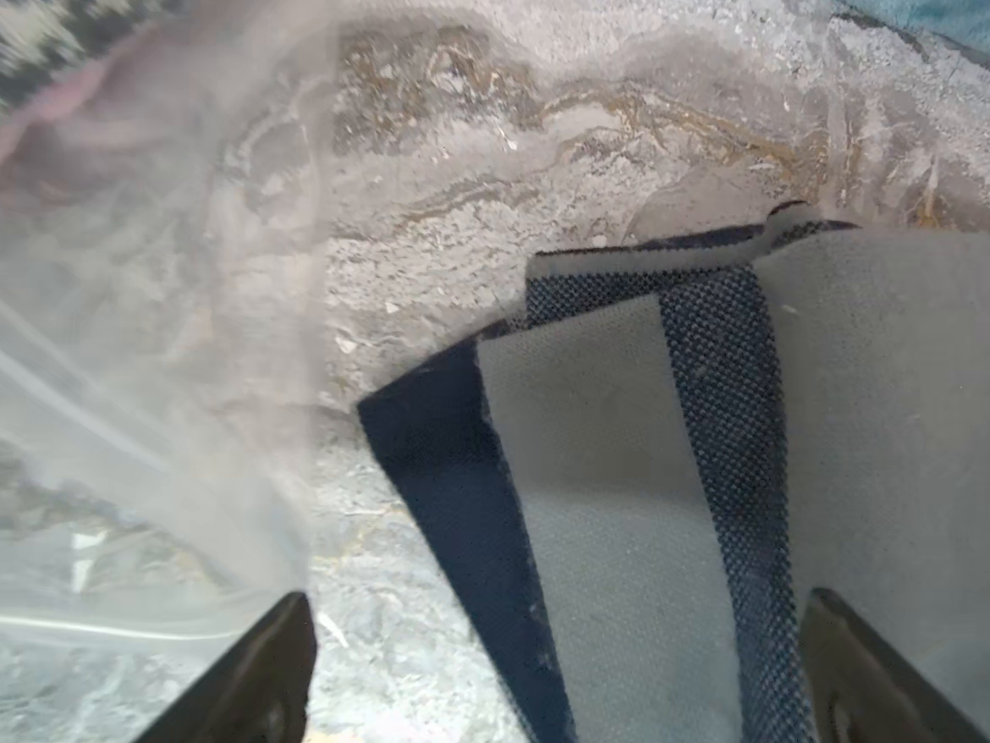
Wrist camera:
Moving straight along its axis, the tool tip reaches the level of the grey tote at (926, 417) after 6 cm.
With respect to the gripper tips, the lateral displacement of the grey tote at (926, 417) is 9 cm right.
